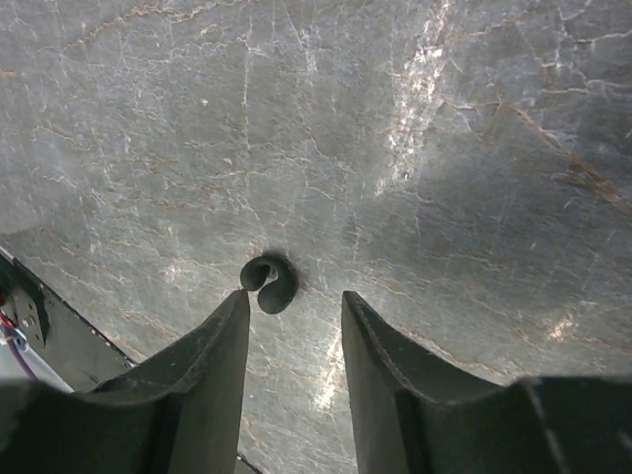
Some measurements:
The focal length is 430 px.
Question: What is the true 3D distance from the spot at (596, 258) to the spot at (619, 291)? Reply in plain English.
Answer: The 3D distance between the spot at (596, 258) and the spot at (619, 291) comes to 11 mm.

Question: What is the true 3D distance from the spot at (311, 162) to the spot at (412, 350)? Reply in plain English.
Answer: distance from the spot at (311, 162) to the spot at (412, 350) is roughly 90 mm

Question: How much depth separates the spot at (619, 291) from the spot at (134, 356)? Reply in plain English.
Answer: How much farther the spot at (134, 356) is than the spot at (619, 291) from the camera: 195 mm.

Question: Identify whichever of the spot at (596, 258) and the spot at (230, 76) lies farther from the camera. Reply in plain English.
Answer: Of the spot at (596, 258) and the spot at (230, 76), the more distant from the viewpoint is the spot at (230, 76).

